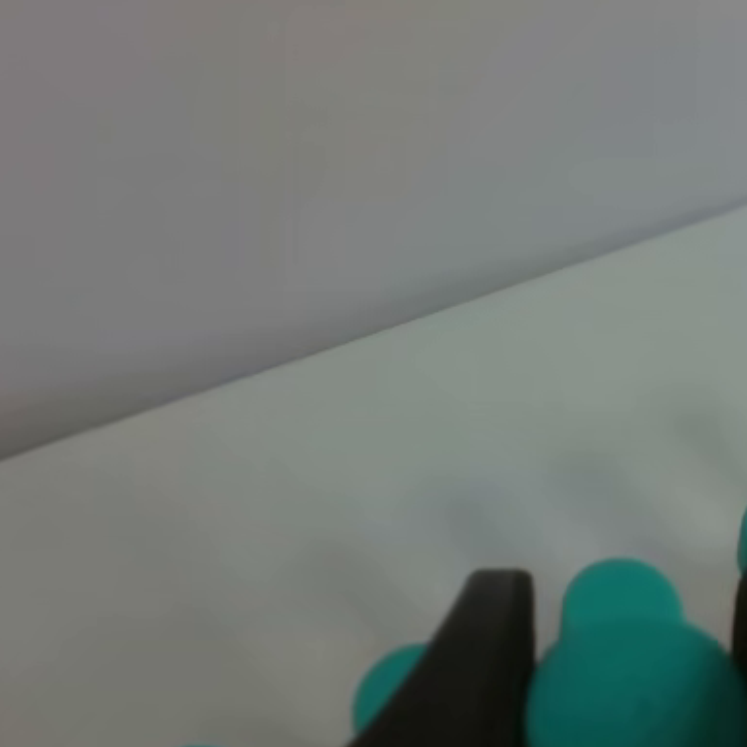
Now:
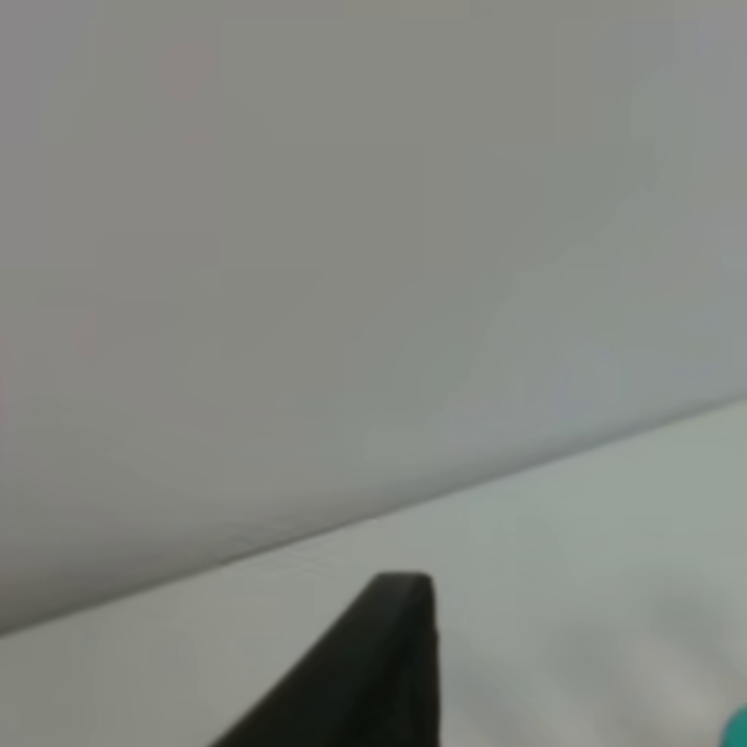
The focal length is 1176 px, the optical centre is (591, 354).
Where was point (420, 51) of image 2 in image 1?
out of view
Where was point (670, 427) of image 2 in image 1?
[686, 232]
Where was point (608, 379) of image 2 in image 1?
[612, 175]
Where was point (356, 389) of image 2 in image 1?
[319, 186]
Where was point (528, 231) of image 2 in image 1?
out of view
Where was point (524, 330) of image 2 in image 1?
[511, 114]
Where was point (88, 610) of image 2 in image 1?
[41, 450]
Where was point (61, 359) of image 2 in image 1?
out of view
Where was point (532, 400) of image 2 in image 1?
[527, 201]
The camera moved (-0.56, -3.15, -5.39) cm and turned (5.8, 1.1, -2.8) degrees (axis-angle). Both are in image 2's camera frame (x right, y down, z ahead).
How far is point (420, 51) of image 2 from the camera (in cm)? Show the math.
In image 1: out of view, so can't triangulate
Depth ≈ 34.6 cm
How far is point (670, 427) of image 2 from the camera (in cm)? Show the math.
In image 1: (686, 232)
Lens distortion: small
Corrected for the turn = (686, 232) rotated by (-5.8, -1.1, 2.8) degrees = (666, 356)
Shift in y = 356 − 427 = -71 px
Pixels from centre = 356 − 354 = 2 px
Depth = (focal length × move down − pixels from centre × move ahead) / shift = (1176 × (-3.15) − 2 × (-5.39)) / (-71) = (-3704.4 − (-10.78)) / (-71) = -3693.62 / (-71) = 52.0 cm
